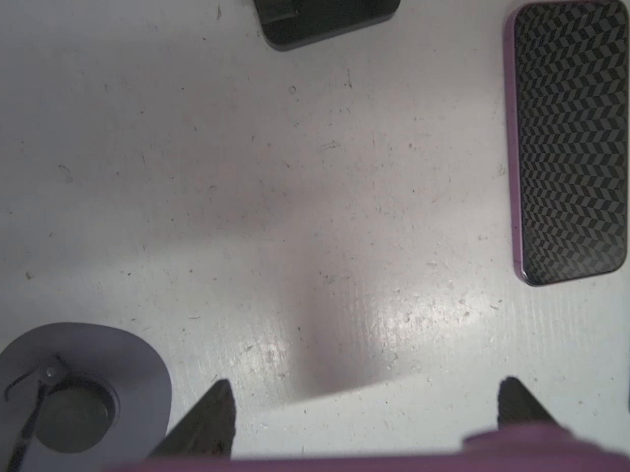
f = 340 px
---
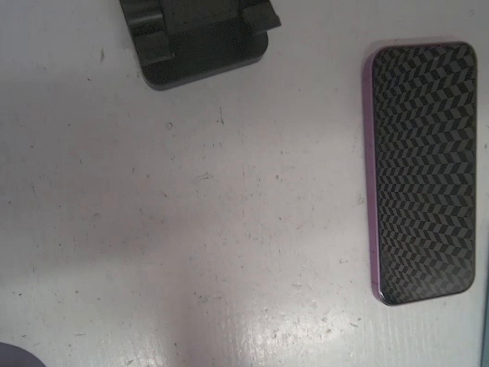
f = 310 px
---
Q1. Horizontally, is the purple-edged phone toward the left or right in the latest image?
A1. right

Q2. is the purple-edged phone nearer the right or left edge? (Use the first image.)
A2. right

